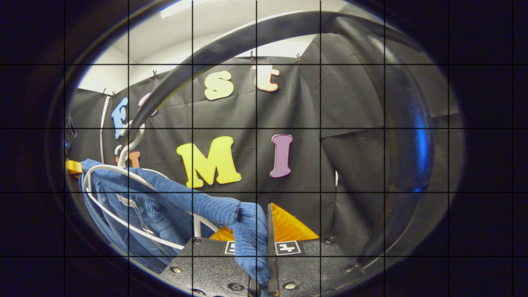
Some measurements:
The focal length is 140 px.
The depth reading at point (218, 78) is 77 cm.
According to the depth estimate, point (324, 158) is 81 cm from the camera.
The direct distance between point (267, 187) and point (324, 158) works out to 43 cm.
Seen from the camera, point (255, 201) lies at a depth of 73 cm.
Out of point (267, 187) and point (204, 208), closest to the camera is point (204, 208).
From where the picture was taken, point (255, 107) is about 77 cm away.
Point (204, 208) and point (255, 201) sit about 68 cm from each other.
